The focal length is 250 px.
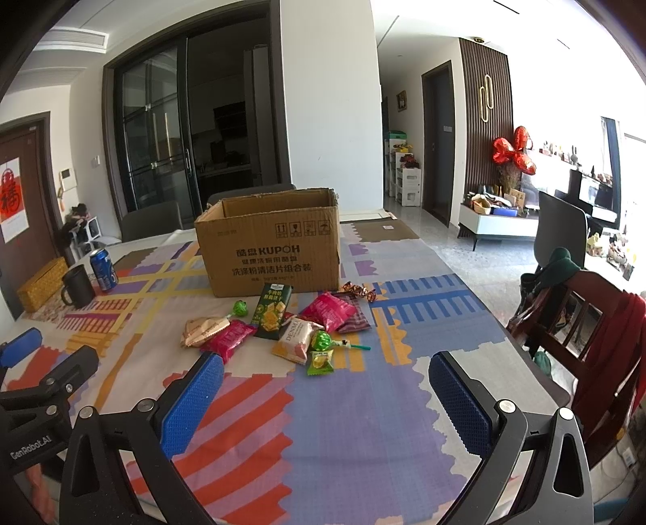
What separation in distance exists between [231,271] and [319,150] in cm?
127.1

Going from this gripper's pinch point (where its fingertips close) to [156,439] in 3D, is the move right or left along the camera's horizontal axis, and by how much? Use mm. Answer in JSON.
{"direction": "left", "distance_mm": 48}

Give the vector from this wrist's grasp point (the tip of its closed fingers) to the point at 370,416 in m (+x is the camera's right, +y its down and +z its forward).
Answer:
(0.044, 0.105, 0.096)

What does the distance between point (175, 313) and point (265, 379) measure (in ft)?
0.788

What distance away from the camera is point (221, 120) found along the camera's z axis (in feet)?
9.398

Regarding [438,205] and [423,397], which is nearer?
[423,397]

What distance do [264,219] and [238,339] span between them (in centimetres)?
17.3

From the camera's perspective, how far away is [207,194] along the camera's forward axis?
10.707 ft

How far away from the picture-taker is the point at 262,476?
169mm

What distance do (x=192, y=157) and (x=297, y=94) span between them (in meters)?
0.863

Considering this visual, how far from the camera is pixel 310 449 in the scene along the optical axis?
0.642ft

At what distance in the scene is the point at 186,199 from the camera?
161.7 cm

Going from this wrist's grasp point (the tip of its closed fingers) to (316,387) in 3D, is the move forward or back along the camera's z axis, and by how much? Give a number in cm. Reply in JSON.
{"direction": "forward", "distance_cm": 13.3}

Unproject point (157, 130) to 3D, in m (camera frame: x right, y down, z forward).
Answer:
(-1.283, -1.121, 1.308)

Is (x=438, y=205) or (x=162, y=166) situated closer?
(x=162, y=166)

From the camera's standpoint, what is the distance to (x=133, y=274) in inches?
21.52

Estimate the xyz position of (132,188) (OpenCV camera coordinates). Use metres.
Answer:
(-1.602, -0.743, 1.492)

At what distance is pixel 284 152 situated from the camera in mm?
1385

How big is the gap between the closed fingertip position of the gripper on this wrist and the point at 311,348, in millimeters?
191

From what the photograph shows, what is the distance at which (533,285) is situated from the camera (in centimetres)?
45.1

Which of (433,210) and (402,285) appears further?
(433,210)

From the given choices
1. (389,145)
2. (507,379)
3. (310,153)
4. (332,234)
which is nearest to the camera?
(507,379)

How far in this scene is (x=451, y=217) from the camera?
2612 mm

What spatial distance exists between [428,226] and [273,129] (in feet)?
6.930

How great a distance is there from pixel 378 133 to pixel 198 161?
3068 mm

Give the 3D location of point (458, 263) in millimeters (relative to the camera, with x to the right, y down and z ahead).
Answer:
(1153, -126, 1957)

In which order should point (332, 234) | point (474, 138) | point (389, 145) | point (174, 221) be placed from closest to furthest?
1. point (332, 234)
2. point (174, 221)
3. point (474, 138)
4. point (389, 145)
